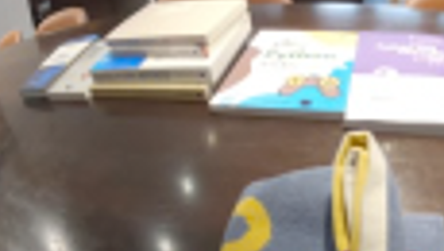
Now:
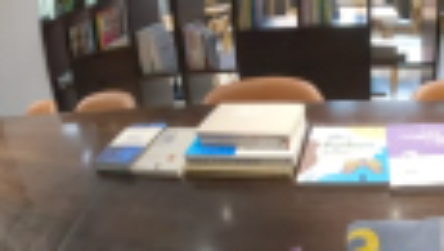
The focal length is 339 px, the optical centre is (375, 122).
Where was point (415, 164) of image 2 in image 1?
[389, 87]
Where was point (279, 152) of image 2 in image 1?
[194, 61]
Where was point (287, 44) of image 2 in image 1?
out of view
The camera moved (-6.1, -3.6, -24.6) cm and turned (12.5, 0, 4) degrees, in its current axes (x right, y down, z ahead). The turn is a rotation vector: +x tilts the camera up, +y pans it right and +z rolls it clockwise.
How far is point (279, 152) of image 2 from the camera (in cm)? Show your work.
Match in image 1: (194, 61)
Lens distortion: too large to triangulate
Estimated depth ≈ 67.4 cm
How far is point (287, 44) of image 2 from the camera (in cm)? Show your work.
Match in image 1: out of view, so can't triangulate
Estimated depth ≈ 171.7 cm
